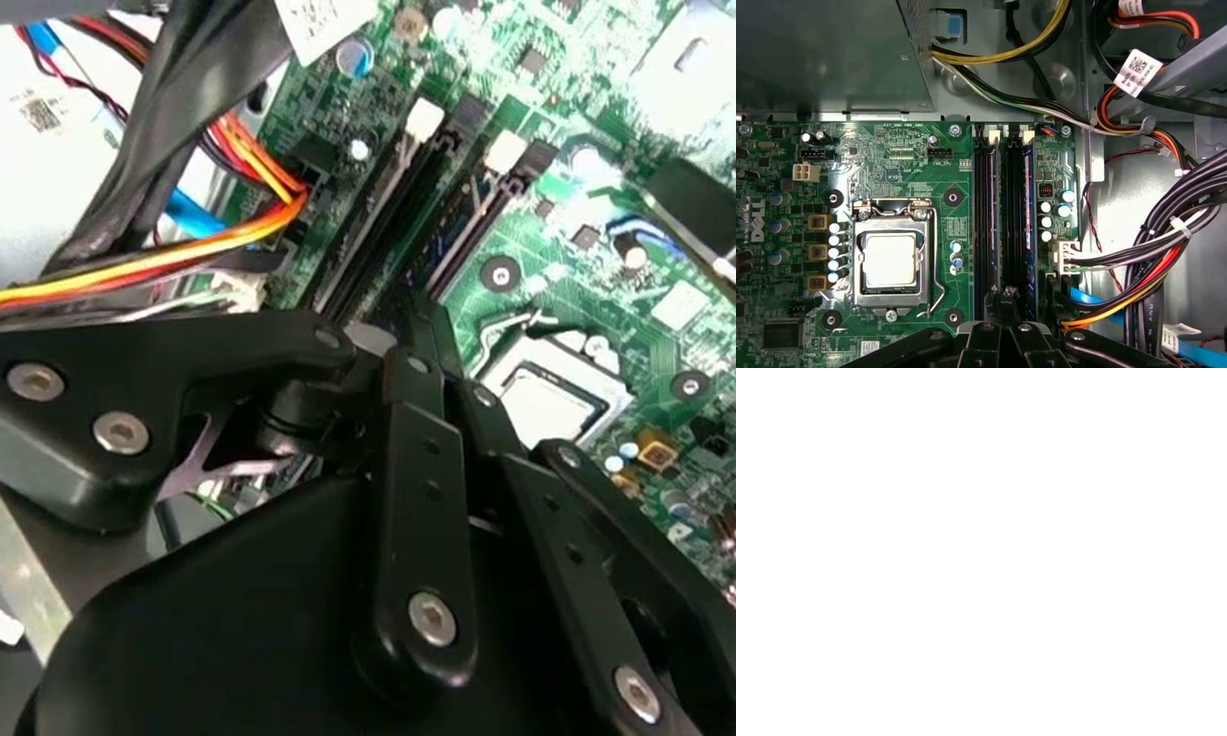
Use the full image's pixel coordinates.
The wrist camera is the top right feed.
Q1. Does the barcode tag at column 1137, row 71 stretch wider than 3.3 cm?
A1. no

